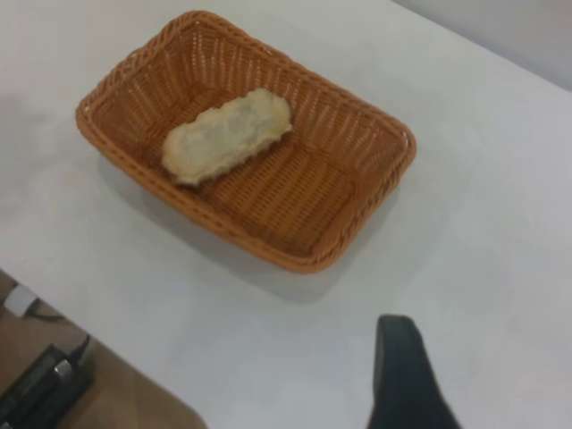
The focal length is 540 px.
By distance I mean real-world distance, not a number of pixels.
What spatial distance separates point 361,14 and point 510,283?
1.283 ft

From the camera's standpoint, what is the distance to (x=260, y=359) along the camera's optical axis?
516 mm

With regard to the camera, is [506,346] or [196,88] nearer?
[506,346]

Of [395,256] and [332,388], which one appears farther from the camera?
[395,256]

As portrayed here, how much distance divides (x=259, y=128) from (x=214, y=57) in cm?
11.0

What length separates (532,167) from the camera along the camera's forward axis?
626 millimetres

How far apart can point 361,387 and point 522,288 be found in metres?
0.199

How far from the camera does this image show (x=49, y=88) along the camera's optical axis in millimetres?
642

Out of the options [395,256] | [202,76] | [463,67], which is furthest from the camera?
[463,67]

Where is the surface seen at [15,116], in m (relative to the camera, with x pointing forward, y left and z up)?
(0.623, 0.302, 0.116)

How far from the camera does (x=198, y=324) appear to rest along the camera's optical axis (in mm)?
528

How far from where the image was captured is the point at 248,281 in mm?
550

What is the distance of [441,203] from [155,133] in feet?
1.069

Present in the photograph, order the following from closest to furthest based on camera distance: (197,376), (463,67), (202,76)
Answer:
1. (197,376)
2. (202,76)
3. (463,67)

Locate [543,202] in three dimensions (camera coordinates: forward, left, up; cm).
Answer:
(60.6, -28.9, 1.8)

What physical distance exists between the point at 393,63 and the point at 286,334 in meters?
0.370

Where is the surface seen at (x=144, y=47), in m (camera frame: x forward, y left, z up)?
(0.552, 0.138, 0.173)

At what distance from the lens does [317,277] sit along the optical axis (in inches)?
21.87

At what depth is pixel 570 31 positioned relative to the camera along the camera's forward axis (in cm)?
63.0

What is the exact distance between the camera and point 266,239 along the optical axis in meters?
0.558

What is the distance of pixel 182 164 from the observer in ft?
1.787

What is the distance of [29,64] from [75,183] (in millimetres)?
179
